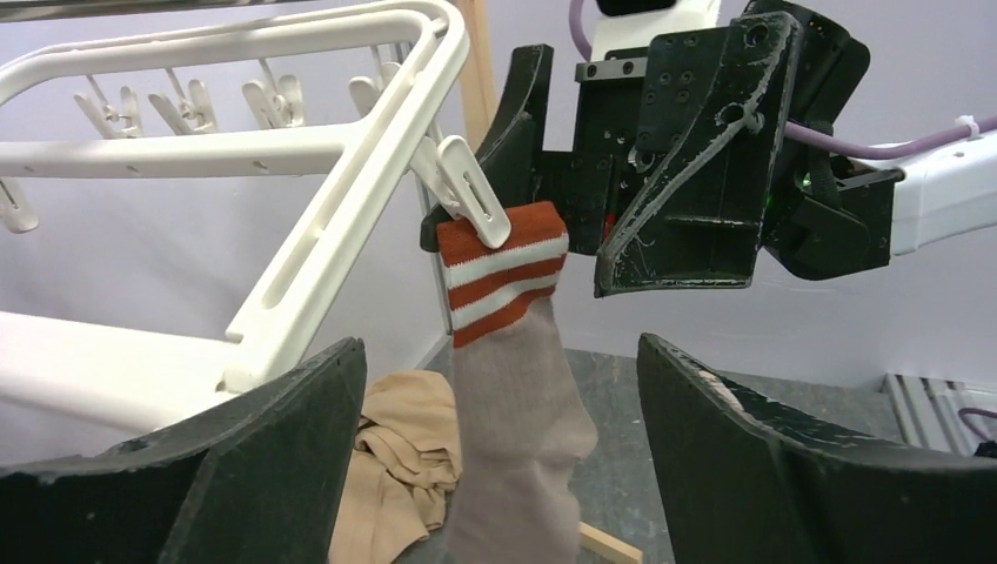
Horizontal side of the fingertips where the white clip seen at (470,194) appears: left
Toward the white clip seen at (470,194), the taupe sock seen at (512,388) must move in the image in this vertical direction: up.
